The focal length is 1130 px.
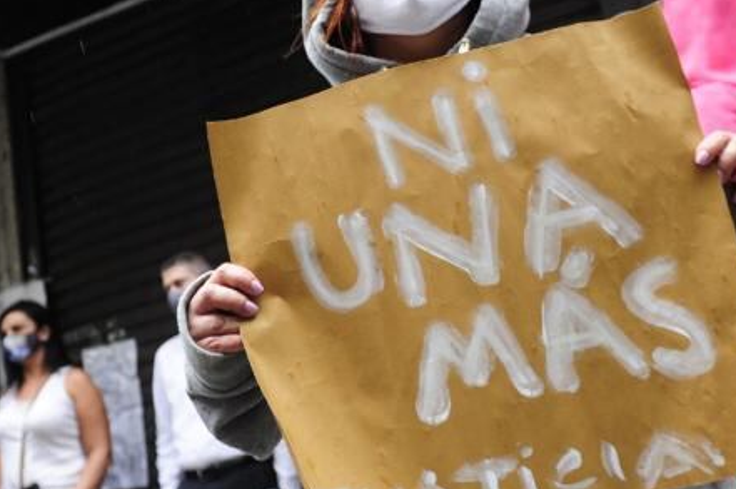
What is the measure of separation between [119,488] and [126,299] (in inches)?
39.0

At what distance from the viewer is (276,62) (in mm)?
5808

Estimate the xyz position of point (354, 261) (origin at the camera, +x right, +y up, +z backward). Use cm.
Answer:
(-2, -2, -134)

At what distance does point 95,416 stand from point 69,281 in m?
1.69

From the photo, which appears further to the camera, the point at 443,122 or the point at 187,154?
the point at 187,154

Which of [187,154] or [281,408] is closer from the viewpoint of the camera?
[281,408]

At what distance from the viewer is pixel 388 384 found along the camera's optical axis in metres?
1.33

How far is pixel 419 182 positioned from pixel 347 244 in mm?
112

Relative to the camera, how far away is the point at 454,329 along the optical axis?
1.32m

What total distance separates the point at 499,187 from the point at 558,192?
7cm

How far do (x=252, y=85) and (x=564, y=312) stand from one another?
15.7ft

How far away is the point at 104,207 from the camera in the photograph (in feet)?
21.0

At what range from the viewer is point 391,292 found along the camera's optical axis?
4.38 feet

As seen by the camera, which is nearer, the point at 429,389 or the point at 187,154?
the point at 429,389

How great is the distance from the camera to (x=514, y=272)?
1317 millimetres

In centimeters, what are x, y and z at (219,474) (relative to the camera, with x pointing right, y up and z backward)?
(-59, -91, -463)

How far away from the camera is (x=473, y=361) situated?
132 cm

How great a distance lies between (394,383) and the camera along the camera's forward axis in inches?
52.3

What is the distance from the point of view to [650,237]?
130 centimetres

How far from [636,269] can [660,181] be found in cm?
11

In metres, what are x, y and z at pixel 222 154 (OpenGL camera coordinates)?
(-0.17, 0.11, -1.35)
